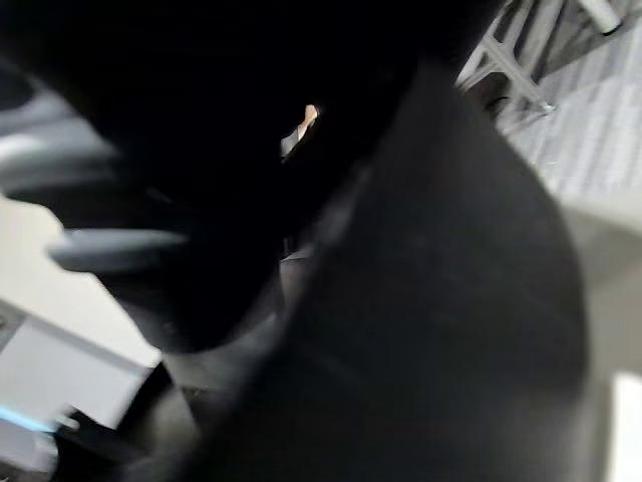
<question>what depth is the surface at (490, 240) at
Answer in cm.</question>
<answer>7.7 cm.</answer>
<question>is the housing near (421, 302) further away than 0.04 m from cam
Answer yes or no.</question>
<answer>Yes.</answer>
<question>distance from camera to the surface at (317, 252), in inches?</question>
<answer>That's 2.6 in.</answer>
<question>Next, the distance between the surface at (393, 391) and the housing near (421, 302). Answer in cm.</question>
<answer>About 2.1 cm, straight-line.</answer>
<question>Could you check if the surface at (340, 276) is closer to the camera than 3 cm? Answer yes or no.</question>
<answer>No.</answer>
